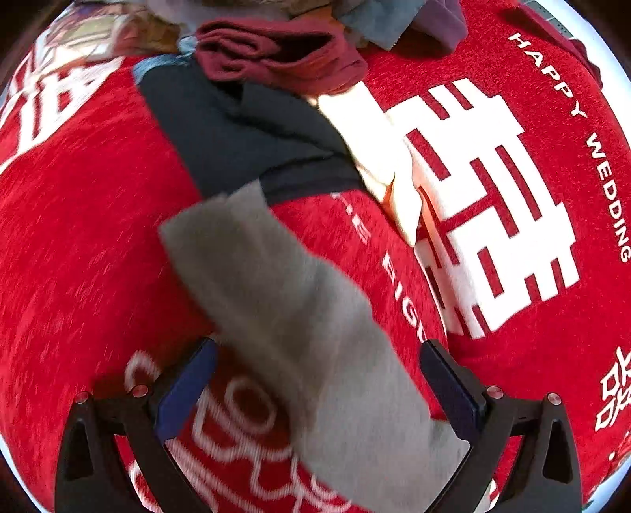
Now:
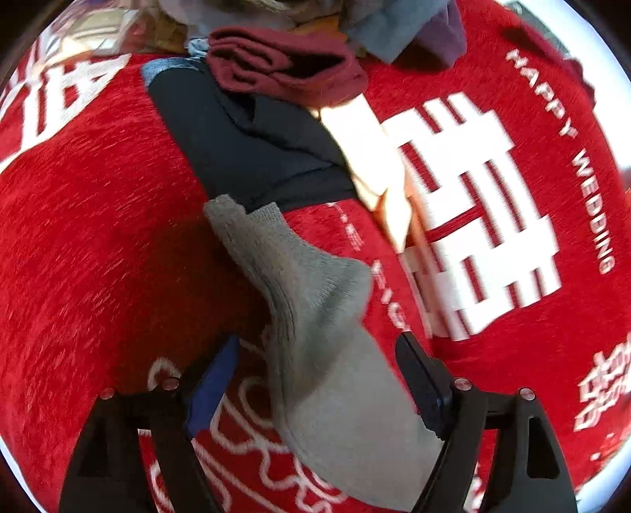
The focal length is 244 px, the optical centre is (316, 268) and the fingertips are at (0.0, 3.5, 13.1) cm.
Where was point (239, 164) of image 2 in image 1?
[230, 155]
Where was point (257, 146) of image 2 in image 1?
[249, 134]
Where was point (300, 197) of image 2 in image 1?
[300, 187]
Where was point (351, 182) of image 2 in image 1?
[357, 171]
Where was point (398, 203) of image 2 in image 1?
[407, 193]
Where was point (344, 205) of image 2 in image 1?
[349, 195]
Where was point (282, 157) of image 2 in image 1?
[277, 145]
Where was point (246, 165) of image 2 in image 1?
[238, 155]
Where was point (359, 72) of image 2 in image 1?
[358, 58]
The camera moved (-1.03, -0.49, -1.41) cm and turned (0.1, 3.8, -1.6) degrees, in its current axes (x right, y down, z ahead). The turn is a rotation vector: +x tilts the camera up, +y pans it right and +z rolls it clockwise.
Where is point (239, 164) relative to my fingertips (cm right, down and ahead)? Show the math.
Match in image 1: (230, 155)
Lens distortion: too large to triangulate
Depth ≈ 14.2 cm
Right of the camera ≈ -5.0 cm
Down from the camera ≈ -6.7 cm
From the fingertips = (right, down, depth) - fingertips = (-5.0, -6.7, 14.2) - (0.0, 3.5, 13.1) = (-5.0, -10.2, 1.1) cm
Between the fingers? no
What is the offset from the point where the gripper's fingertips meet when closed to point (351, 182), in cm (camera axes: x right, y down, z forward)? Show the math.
Match in image 1: (357, 171)
Lens distortion: small
Corrected for the turn = (357, 171) rotated by (-0.1, -3.8, 1.6) degrees = (343, 173)
Disparity in y = 173 - 182 = -9 px, too small to triangulate
Depth ≈ 26.4 cm
Right of the camera ≈ 4.0 cm
Down from the camera ≈ -9.8 cm
From the fingertips = (right, down, depth) - fingertips = (4.0, -9.8, 26.4) - (0.0, 3.5, 13.1) = (4.0, -13.3, 13.3) cm
Between the fingers? no
